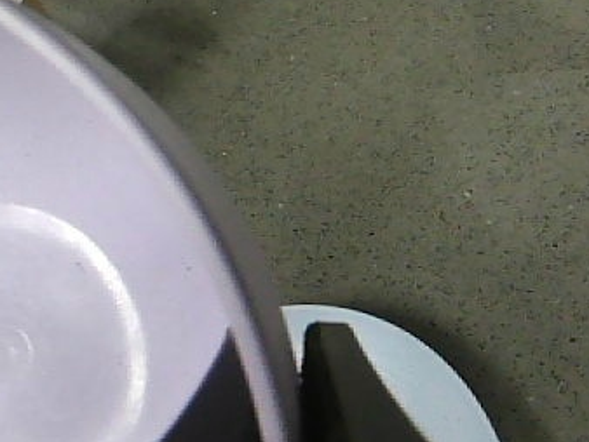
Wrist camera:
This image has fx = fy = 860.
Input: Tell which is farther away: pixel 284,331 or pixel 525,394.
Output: Pixel 525,394.
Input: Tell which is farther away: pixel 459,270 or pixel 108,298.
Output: Pixel 459,270.
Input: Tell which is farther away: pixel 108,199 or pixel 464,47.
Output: Pixel 464,47.
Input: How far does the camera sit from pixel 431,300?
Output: 453 millimetres.
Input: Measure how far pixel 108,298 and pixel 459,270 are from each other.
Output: 331 millimetres.
